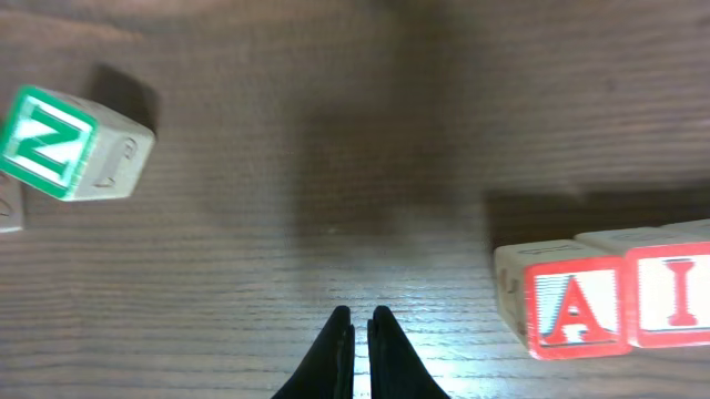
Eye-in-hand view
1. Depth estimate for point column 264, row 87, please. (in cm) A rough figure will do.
14 centimetres.
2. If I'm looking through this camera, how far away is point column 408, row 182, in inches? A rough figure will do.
I'd say 5 inches.
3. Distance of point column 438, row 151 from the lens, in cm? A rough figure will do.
It's about 14 centimetres away.
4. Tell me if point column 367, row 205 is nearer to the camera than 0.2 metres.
Yes
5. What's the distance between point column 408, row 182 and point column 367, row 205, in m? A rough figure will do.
That's roughly 0.02 metres.
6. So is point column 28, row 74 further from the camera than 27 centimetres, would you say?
No
